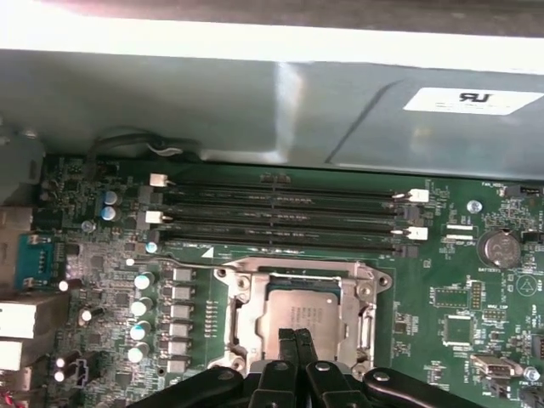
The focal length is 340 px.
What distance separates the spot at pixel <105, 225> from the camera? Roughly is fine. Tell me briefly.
Around 20 cm.
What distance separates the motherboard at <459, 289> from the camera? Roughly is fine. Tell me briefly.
Around 20 cm.
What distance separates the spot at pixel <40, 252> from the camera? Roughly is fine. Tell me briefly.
Around 20 cm.
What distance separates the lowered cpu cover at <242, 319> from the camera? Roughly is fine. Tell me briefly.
Around 19 cm.
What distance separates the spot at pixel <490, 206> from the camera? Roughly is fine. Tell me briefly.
Around 20 cm.
